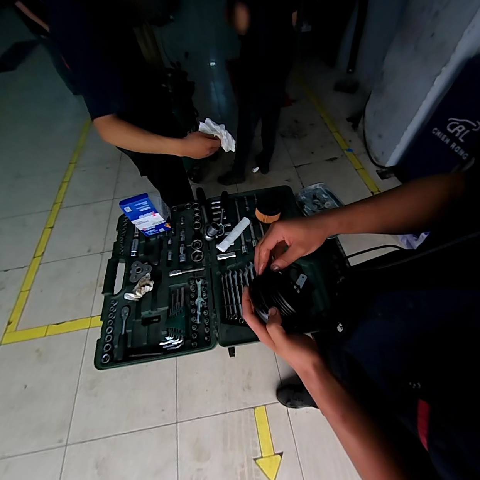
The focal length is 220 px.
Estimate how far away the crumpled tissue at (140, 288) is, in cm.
68.2
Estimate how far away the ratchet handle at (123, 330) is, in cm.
64.3
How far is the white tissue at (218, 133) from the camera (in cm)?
74.7
